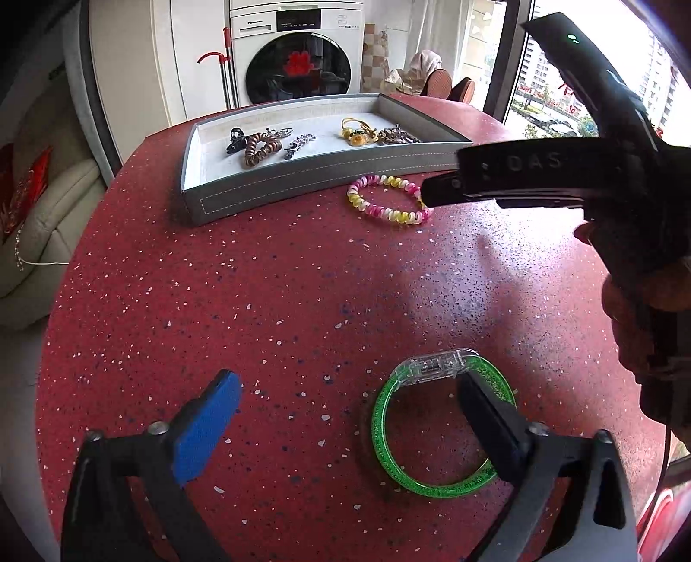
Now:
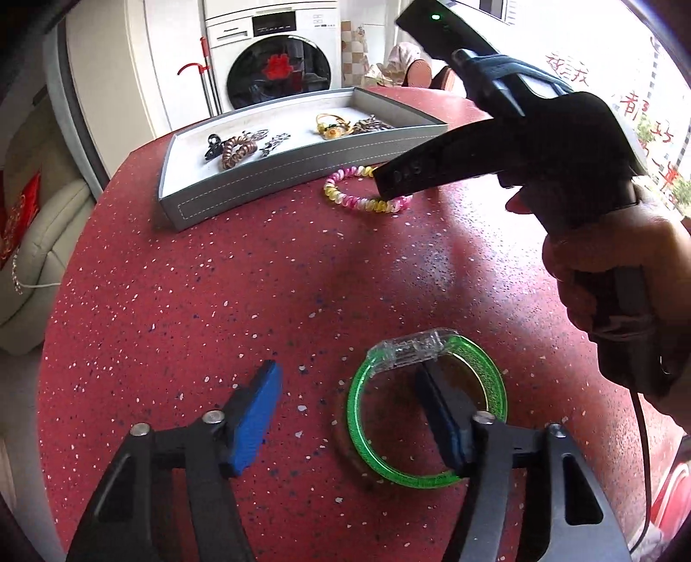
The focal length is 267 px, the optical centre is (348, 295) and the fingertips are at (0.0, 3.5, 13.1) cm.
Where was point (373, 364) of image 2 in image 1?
[400, 379]
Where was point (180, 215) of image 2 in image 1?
[202, 210]
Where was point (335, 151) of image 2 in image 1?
[363, 160]
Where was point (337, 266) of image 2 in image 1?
[363, 277]
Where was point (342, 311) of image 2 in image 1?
[367, 323]
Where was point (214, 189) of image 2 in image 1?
[239, 186]
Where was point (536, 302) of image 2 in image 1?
[546, 327]
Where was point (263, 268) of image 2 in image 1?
[288, 273]
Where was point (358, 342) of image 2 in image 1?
[382, 356]
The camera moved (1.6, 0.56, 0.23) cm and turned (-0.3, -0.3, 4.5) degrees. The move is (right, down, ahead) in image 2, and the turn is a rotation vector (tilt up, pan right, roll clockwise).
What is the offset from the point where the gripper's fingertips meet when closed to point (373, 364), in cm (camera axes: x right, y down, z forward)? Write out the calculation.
Same point in image 1: (400, 379)
Lens distortion: small
With the camera's turn undone = (400, 379) rotated by (0.3, 0.3, -4.5) degrees = (408, 373)
Shift in x = 408 - 373 = 35 px
Pixels from centre = 408 - 348 = 60 px
Depth = (focal length · move right - pixels from centre · move ahead) / shift = (267 · 1.6 - 60 · 0.23) / 35 = (427.2 - 13.8) / 35 = 413.4 / 35 = 11.8 cm
Right of the camera = (x - centre x) · depth / focal length = (373 - 348) · 11.8 / 267 = 1.1 cm
Down from the camera = (y - centre y) · depth / focal length = (364 - 295) · 11.8 / 267 = 3.0 cm
From the fingertips = (right, down, depth) - fingertips = (1.1, 3.0, 11.8) - (0.0, 3.5, 13.1) = (1.1, -0.5, -1.3) cm
If I closed now, would that point be between the fingertips? yes
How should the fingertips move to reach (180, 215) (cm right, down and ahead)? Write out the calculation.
Same point in image 1: (202, 210)
Lens distortion: too large to triangulate
Depth ≈ 17.6 cm
Right of the camera ≈ -13.4 cm
Down from the camera ≈ -6.4 cm
From the fingertips = (right, down, depth) - fingertips = (-13.4, -6.4, 17.6) - (0.0, 3.5, 13.1) = (-13.4, -9.9, 4.5) cm
If I closed now, would that point be between the fingertips? no
